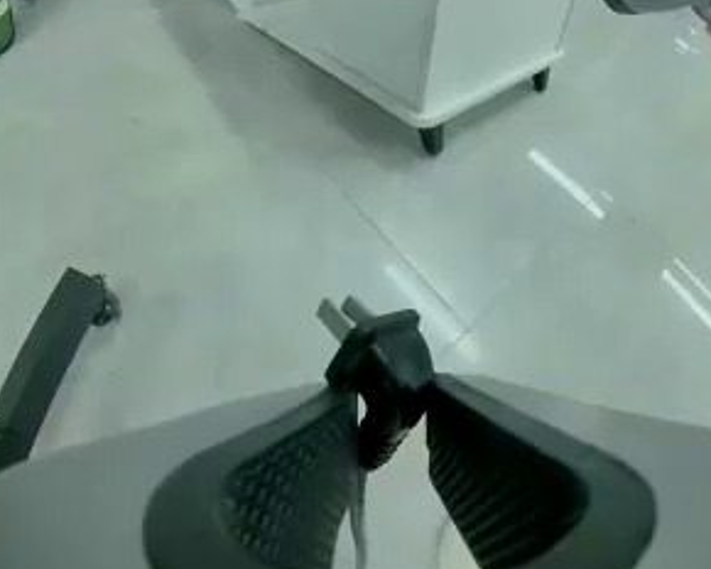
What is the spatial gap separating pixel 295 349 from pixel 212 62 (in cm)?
60.0

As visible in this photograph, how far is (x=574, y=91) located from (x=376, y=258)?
70.3 cm

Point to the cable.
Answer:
[378,376]

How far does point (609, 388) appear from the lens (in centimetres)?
45.7

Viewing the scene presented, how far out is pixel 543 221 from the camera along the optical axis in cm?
56.0

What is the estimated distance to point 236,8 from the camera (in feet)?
2.379

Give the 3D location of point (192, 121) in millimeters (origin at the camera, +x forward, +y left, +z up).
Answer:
(576, 290, 272)

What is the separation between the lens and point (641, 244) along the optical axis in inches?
22.13

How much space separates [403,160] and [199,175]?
1.078 feet

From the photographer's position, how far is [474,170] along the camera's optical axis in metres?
0.591

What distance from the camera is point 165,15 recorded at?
2.323 ft

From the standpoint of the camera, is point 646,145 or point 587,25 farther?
point 587,25

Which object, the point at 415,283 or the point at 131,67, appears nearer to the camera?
the point at 415,283

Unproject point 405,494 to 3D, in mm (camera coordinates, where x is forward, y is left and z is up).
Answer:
(398, -52, -234)

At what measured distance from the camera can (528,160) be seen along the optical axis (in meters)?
0.615

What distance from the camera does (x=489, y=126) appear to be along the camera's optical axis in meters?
0.642

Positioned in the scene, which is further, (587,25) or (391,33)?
(587,25)

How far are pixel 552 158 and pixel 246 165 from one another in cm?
56.4
